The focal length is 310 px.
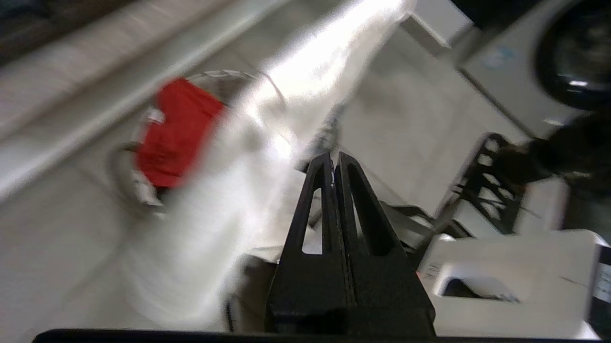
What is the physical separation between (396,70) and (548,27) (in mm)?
567

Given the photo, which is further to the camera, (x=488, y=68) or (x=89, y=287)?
(x=488, y=68)

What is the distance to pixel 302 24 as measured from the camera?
123.9 cm

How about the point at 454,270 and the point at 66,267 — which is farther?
the point at 66,267

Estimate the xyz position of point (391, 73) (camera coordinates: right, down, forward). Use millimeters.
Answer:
(368, -440, 1330)

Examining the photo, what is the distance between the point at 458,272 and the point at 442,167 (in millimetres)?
865

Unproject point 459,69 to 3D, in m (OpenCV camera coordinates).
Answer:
(0.756, -0.523, 1.518)

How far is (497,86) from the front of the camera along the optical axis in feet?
4.758

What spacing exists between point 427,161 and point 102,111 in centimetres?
110.7

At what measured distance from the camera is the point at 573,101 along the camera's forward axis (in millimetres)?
1265

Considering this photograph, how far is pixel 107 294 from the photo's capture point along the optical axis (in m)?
0.741

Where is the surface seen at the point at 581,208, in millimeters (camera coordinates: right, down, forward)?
(1197, 145, 1335)

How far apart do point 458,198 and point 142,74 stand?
80.5cm

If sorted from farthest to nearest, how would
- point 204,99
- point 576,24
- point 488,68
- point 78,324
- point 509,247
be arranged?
point 488,68
point 576,24
point 78,324
point 204,99
point 509,247

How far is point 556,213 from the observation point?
1360 mm

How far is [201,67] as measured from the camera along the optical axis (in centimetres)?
99.5

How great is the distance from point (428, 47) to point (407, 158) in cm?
63.9

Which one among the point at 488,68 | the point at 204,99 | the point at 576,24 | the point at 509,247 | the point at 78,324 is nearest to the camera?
the point at 509,247

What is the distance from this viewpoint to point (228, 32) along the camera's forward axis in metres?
0.993

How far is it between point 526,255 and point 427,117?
1034 millimetres

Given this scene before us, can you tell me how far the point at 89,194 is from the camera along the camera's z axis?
78.6cm

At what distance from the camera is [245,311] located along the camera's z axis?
0.809m

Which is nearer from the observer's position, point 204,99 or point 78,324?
point 204,99
